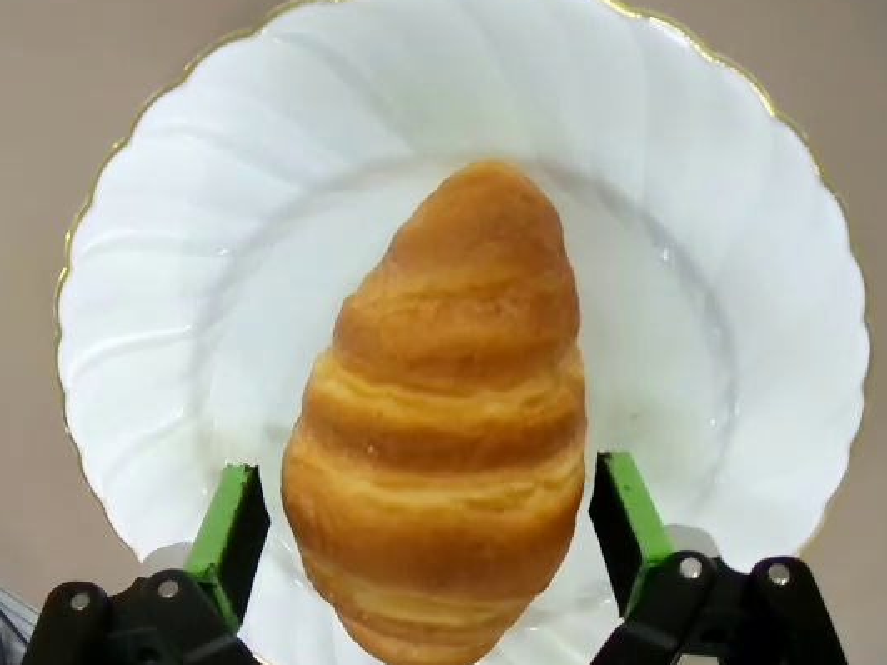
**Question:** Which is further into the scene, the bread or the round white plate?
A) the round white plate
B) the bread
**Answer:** A) the round white plate

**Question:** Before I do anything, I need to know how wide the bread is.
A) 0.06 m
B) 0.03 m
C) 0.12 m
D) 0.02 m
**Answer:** A) 0.06 m

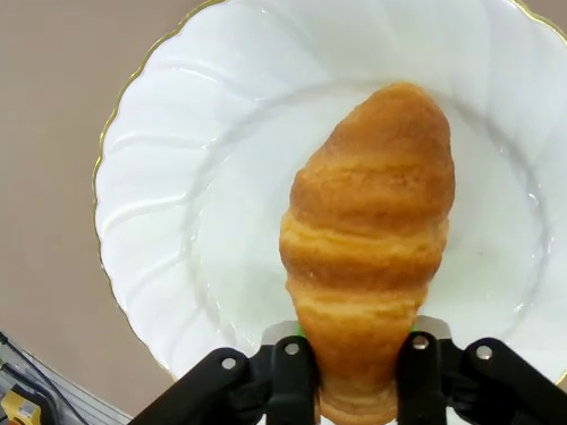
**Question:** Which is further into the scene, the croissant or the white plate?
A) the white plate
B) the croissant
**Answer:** A) the white plate

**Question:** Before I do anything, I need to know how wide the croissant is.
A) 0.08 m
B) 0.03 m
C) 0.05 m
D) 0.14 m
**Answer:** C) 0.05 m

